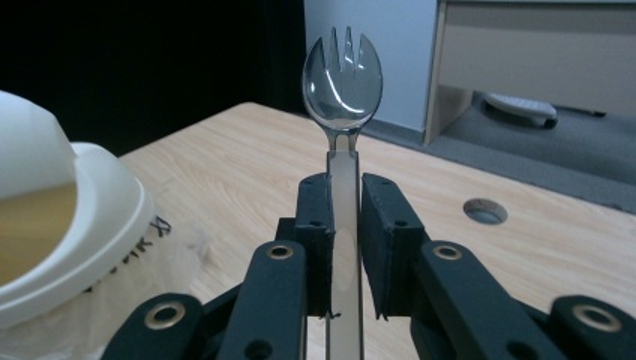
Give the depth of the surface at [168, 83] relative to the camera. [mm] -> about 1359 mm
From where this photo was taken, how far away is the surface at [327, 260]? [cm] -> about 7.7 cm
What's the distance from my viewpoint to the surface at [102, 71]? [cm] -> about 117.6 cm
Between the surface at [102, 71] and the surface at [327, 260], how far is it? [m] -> about 1.412 m
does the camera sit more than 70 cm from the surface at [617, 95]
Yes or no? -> yes
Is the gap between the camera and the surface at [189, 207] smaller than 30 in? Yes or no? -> yes
